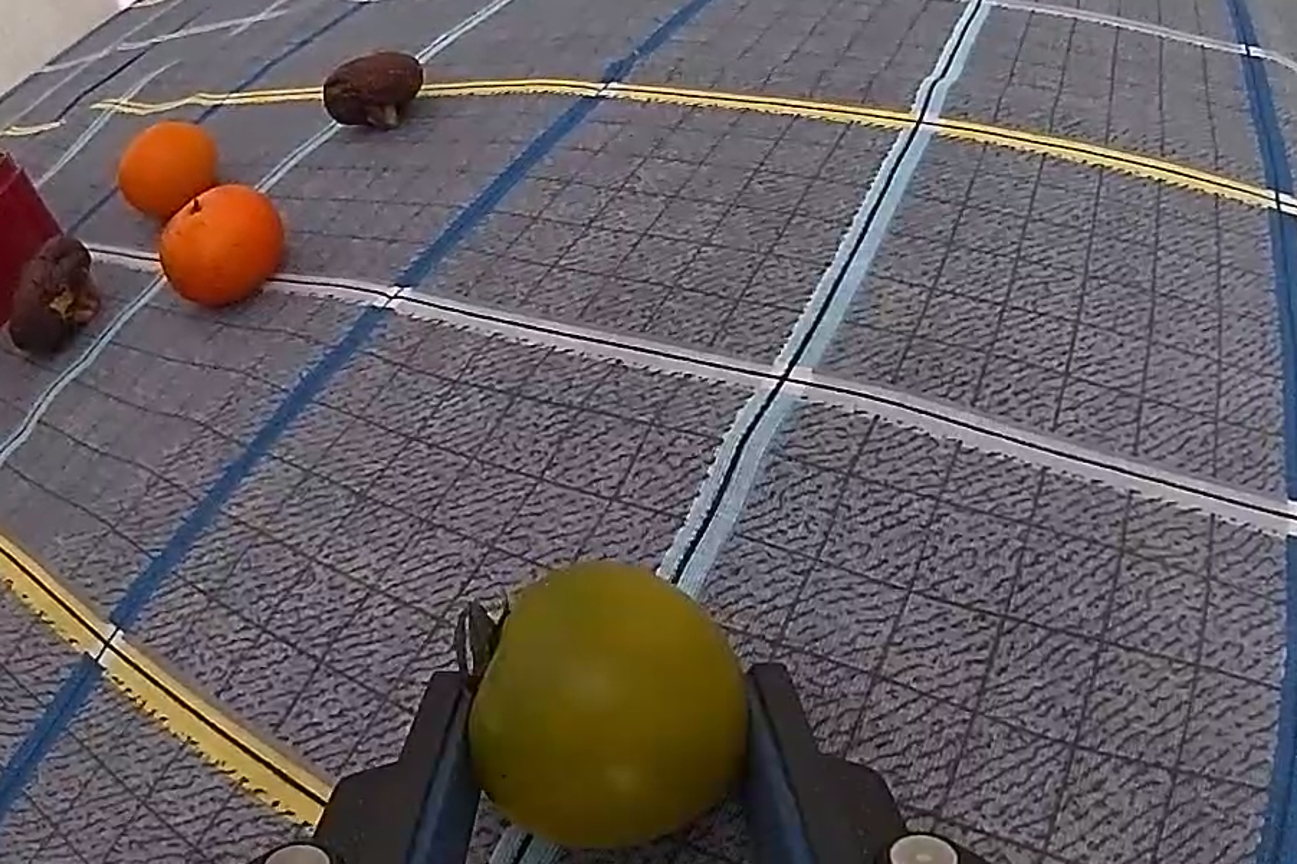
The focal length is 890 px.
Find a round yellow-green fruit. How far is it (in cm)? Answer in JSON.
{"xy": [604, 728], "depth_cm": 9.7}
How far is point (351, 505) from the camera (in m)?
0.17
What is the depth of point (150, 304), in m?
0.25
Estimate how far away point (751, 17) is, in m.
0.29
